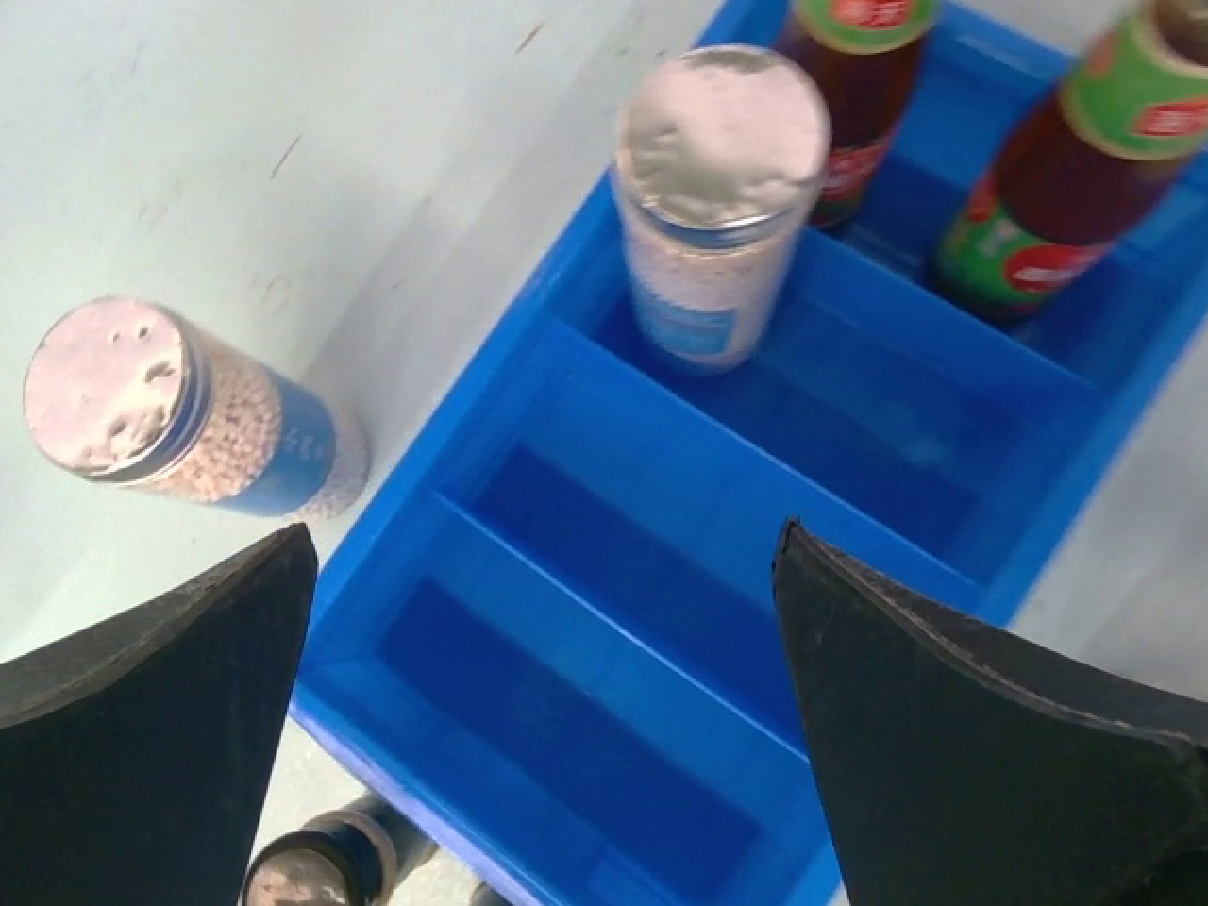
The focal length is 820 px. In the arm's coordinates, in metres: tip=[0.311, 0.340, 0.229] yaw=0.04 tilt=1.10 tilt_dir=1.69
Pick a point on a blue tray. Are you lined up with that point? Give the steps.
Blue tray: at (544, 687)
Going straight down, the gripper lands at: (624, 588)
Offset right in the picture ≈ -0.035 m
Offset up in the picture ≈ -0.042 m
Picture right, in the arm's axes = (cos(yaw), sin(yaw)) = (cos(0.04), sin(0.04)) = (0.999, 0.040)
Picture up, in the arm's axes = (-sin(yaw), cos(yaw)) = (-0.040, 0.999)
Move = offset right * picture right + offset up * picture up = -0.035 * (0.999, 0.040) + (-0.042) * (-0.040, 0.999) = (-0.033, -0.043) m
New position = tip + move = (0.311, 0.340) + (-0.033, -0.043) = (0.278, 0.297) m
Length of the move = sqrt((-0.033)^2 + (-0.043)^2) = 0.054 m
Lined up (within 0.02 m)? 0.054 >= 0.02, so no
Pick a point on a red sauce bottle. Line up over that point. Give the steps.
Red sauce bottle: at (1105, 142)
Going straight down, the gripper lands at: (624, 588)
Offset right in the picture ≈ 0.149 m
Offset up in the picture ≈ 0.117 m
Picture right, in the arm's axes = (cos(yaw), sin(yaw)) = (cos(0.04), sin(0.04)) = (0.999, 0.040)
Picture up, in the arm's axes = (-sin(yaw), cos(yaw)) = (-0.040, 0.999)
Move = offset right * picture right + offset up * picture up = 0.149 * (0.999, 0.040) + 0.117 * (-0.040, 0.999) = (0.144, 0.123) m
New position = tip + move = (0.311, 0.340) + (0.144, 0.123) = (0.455, 0.463) m
Length of the move = sqrt(0.144^2 + 0.123^2) = 0.189 m
Lined up already (within 0.02 m)? 0.189 >= 0.02, so no
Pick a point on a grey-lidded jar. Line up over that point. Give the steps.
Grey-lidded jar: at (161, 416)
Going straight down, the gripper lands at: (624, 588)
Offset right in the picture ≈ -0.125 m
Offset up in the picture ≈ 0.046 m
Picture right, in the arm's axes = (cos(yaw), sin(yaw)) = (cos(0.04), sin(0.04)) = (0.999, 0.040)
Picture up, in the arm's axes = (-sin(yaw), cos(yaw)) = (-0.040, 0.999)
Move = offset right * picture right + offset up * picture up = -0.125 * (0.999, 0.040) + 0.046 * (-0.040, 0.999) = (-0.127, 0.041) m
New position = tip + move = (0.311, 0.340) + (-0.127, 0.041) = (0.184, 0.381) m
Length of the move = sqrt((-0.127)^2 + 0.041^2) = 0.133 m
Lined up already (within 0.02 m)? 0.133 >= 0.02, so no
